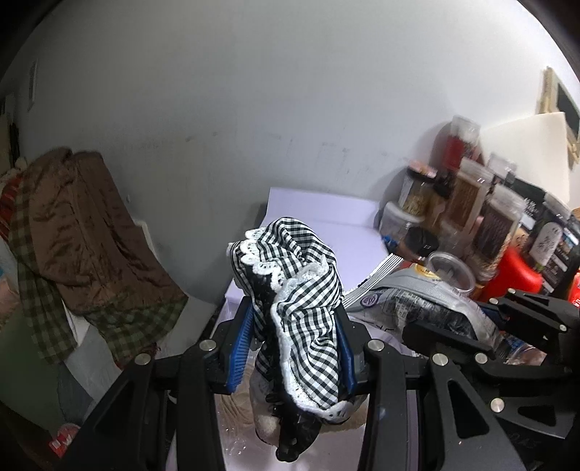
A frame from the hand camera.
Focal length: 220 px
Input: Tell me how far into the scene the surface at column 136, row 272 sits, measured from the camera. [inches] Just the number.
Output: 22.7
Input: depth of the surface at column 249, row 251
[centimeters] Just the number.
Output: 11.3
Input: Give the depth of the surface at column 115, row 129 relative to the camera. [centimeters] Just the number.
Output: 44.7
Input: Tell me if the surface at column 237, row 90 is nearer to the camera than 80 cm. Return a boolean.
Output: true
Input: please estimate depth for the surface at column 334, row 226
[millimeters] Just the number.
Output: 411
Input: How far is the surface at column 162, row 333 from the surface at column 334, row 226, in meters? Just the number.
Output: 0.550
